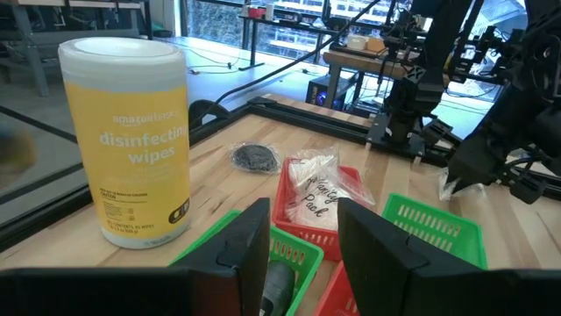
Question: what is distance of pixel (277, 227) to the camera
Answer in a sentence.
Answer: Its depth is about 317 mm.

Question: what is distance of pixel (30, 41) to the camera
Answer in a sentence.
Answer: Its depth is about 2876 mm.

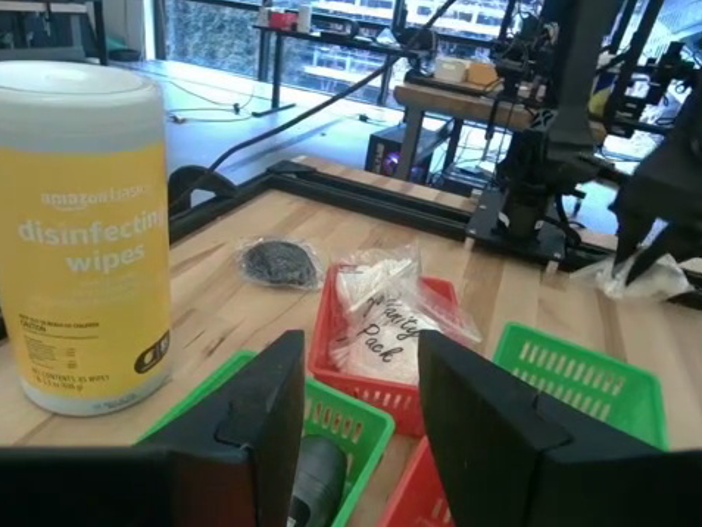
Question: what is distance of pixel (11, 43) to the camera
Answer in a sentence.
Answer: Its depth is about 3379 mm.

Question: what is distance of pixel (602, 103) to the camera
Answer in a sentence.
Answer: Its depth is about 1820 mm.

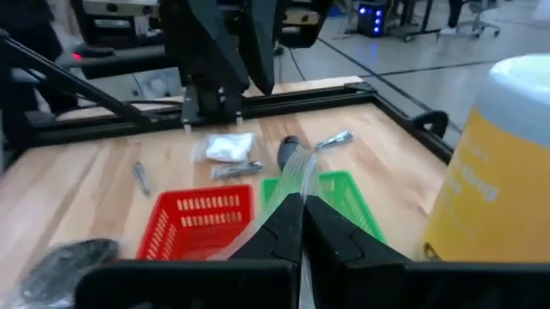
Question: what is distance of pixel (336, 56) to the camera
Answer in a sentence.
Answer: Its depth is about 3704 mm.

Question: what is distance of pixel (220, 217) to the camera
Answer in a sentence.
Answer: Its depth is about 355 mm.

